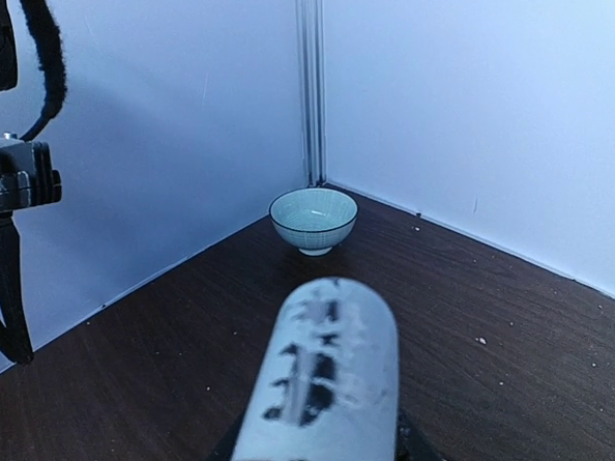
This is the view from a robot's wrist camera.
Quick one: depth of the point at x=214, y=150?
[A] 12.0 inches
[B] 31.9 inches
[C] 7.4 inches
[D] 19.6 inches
[D]
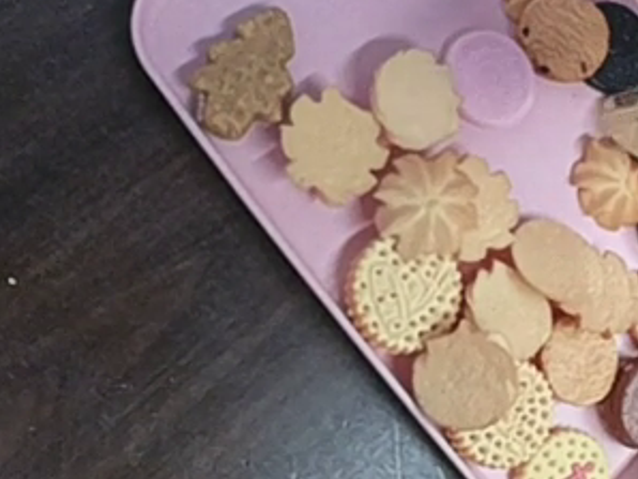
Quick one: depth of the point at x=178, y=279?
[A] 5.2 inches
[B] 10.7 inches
[B]
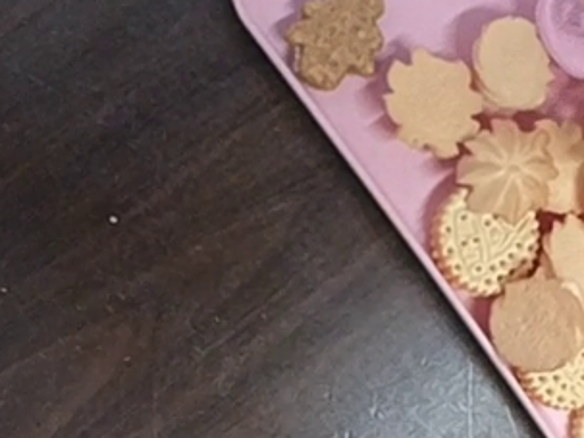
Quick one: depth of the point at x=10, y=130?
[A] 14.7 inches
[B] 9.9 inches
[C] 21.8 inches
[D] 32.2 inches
[B]
